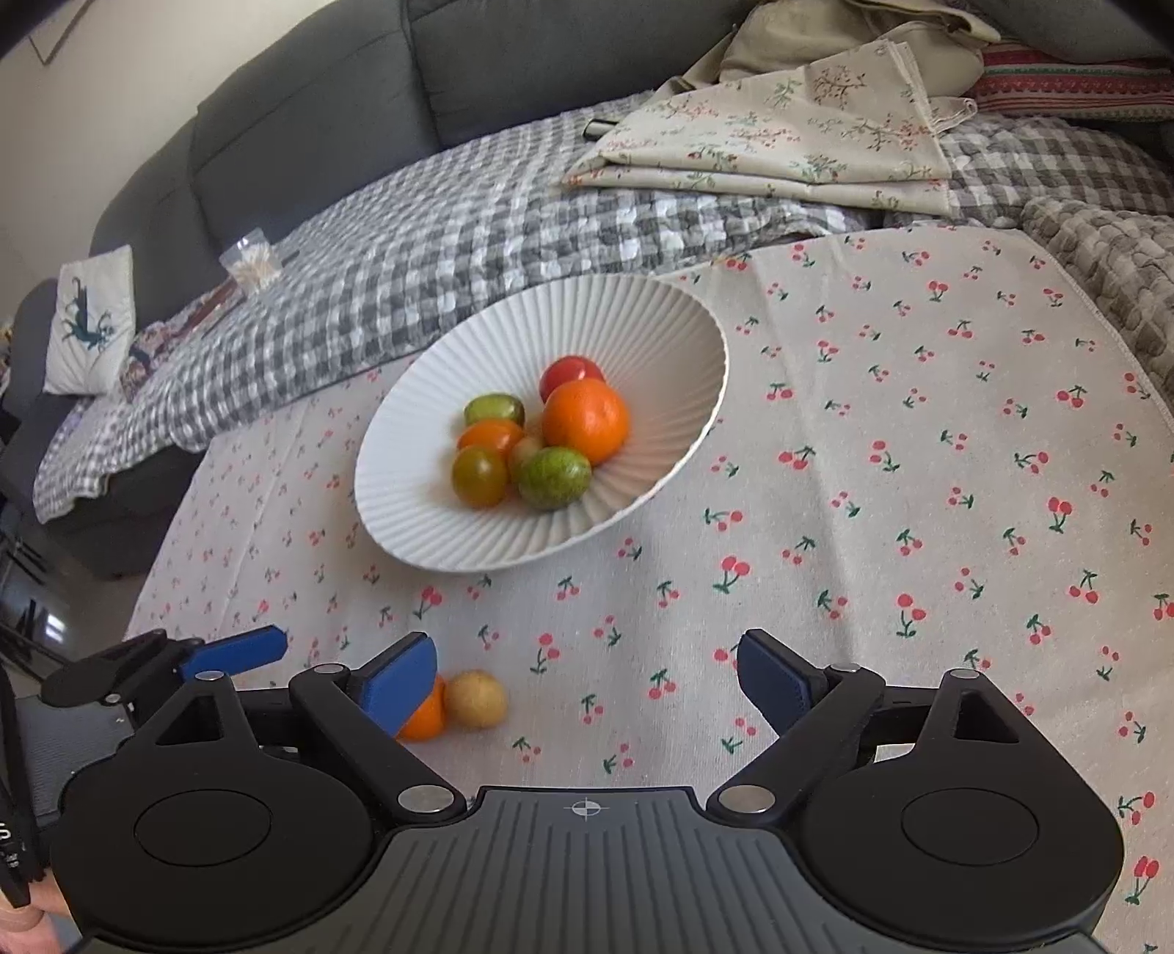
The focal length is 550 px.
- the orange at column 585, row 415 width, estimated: 41 mm
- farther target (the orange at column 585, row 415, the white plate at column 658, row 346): the white plate
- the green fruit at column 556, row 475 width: 31 mm
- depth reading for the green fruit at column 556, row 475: 234 mm
